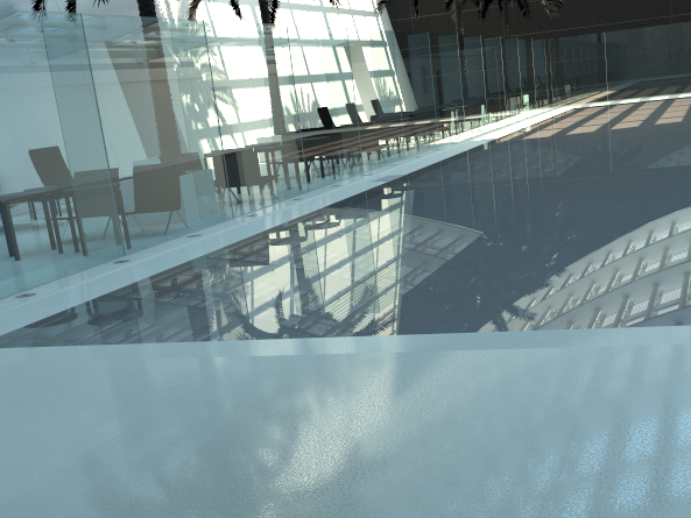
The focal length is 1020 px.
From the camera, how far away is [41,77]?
10697 millimetres

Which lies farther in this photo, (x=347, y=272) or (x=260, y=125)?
(x=260, y=125)

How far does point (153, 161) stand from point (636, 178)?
6.43 m

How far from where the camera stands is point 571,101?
4149cm

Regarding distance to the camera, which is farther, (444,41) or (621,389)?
(444,41)

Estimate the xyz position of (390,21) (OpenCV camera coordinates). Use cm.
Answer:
(198, -1004, 4475)

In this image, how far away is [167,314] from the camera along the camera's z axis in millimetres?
8301

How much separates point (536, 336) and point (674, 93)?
36.6 metres

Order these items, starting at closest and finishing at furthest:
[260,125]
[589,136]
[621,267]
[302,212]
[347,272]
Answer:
[621,267]
[347,272]
[302,212]
[260,125]
[589,136]

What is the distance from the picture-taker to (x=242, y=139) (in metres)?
14.9

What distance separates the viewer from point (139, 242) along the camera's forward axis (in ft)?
39.8

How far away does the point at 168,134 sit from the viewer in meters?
13.0

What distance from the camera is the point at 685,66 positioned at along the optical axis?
39800mm

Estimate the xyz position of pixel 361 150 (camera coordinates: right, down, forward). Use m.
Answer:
(0.32, -2.03, 19.67)

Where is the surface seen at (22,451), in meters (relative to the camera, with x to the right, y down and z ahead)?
(-1.60, 0.95, 5.02)

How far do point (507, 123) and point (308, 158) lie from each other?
54.5 ft

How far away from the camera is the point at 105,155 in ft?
38.2

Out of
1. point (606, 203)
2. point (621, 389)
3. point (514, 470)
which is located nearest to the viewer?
point (514, 470)

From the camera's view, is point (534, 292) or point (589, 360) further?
point (534, 292)

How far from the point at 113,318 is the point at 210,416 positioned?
3443 mm

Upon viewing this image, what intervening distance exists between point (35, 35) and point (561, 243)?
564 centimetres

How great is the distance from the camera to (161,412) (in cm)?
539

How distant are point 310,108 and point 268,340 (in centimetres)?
1088
